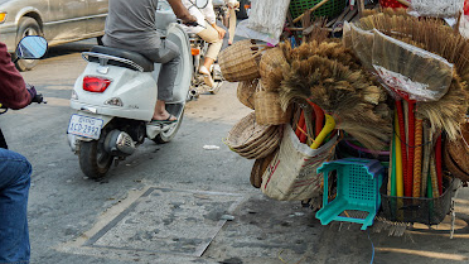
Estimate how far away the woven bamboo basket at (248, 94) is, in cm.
506.6
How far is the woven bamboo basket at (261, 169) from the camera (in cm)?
486.7
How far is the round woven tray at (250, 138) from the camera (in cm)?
465.2
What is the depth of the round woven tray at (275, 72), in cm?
420.3
